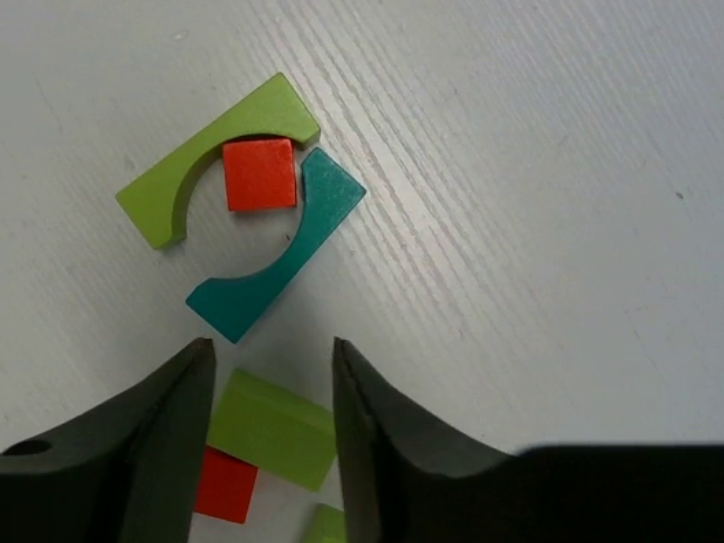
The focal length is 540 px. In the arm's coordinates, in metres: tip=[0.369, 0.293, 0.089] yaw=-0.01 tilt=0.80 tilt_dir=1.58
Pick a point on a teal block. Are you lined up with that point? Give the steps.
Teal block: pixel (235, 303)
Going straight down, the gripper lands at: (283, 315)
Error right in the picture ≈ -0.017 m
Error up in the picture ≈ 0.008 m
Picture right, in the arm's axes = (cos(yaw), sin(yaw)) = (cos(-0.01), sin(-0.01)) = (1.000, -0.010)
Picture up, in the arm's axes = (-sin(yaw), cos(yaw)) = (0.010, 1.000)
Move = error right × picture right + error up × picture up = -0.017 × (1.000, -0.010) + 0.008 × (0.010, 1.000) = (-0.017, 0.008) m
Target = tip + move = (0.369, 0.293) + (-0.017, 0.008) = (0.352, 0.301) m
Distance to move = √((-0.017)² + 0.008²) = 0.019 m
Lined up (within 0.02 m)? 0.019 < 0.02, so yes
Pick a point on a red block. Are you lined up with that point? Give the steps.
Red block: pixel (226, 486)
Going straight down, the gripper lands at: (283, 315)
Error right in the picture ≈ -0.020 m
Error up in the picture ≈ -0.063 m
Picture right, in the arm's axes = (cos(yaw), sin(yaw)) = (cos(-0.01), sin(-0.01)) = (1.000, -0.010)
Picture up, in the arm's axes = (-sin(yaw), cos(yaw)) = (0.010, 1.000)
Move = error right × picture right + error up × picture up = -0.020 × (1.000, -0.010) + (-0.063) × (0.010, 1.000) = (-0.021, -0.063) m
Target = tip + move = (0.369, 0.293) + (-0.021, -0.063) = (0.348, 0.230) m
Distance to move = √((-0.021)² + (-0.063)²) = 0.066 m
Lined up (within 0.02 m)? 0.066 ≥ 0.02, so no
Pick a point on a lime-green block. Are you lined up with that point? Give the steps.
Lime-green block: pixel (265, 427)
Going straight down, the gripper lands at: (283, 315)
Error right in the picture ≈ -0.006 m
Error up in the picture ≈ -0.039 m
Picture right, in the arm's axes = (cos(yaw), sin(yaw)) = (cos(-0.01), sin(-0.01)) = (1.000, -0.010)
Picture up, in the arm's axes = (-sin(yaw), cos(yaw)) = (0.010, 1.000)
Move = error right × picture right + error up × picture up = -0.006 × (1.000, -0.010) + (-0.039) × (0.010, 1.000) = (-0.006, -0.039) m
Target = tip + move = (0.369, 0.293) + (-0.006, -0.039) = (0.363, 0.254) m
Distance to move = √((-0.006)² + (-0.039)²) = 0.039 m
Lined up (within 0.02 m)? 0.039 ≥ 0.02, so no
